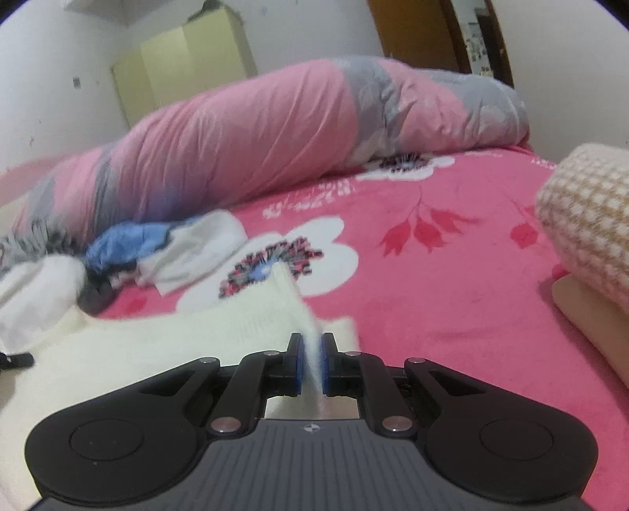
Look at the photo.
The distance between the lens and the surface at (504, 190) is 15.2in.
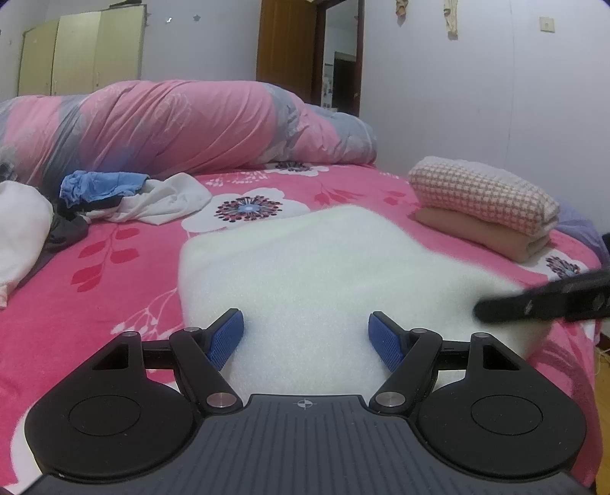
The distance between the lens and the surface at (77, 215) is 16.1in.
